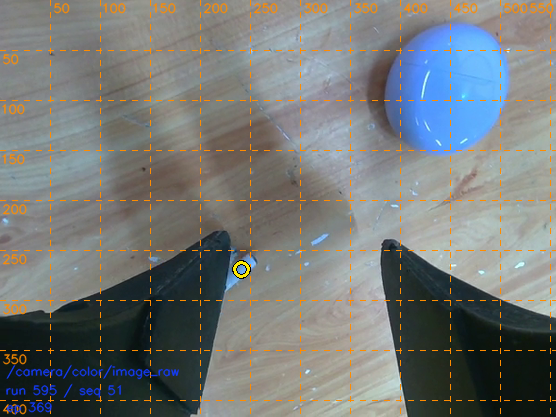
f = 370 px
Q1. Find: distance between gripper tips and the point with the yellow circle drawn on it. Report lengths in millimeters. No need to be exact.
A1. 31 mm

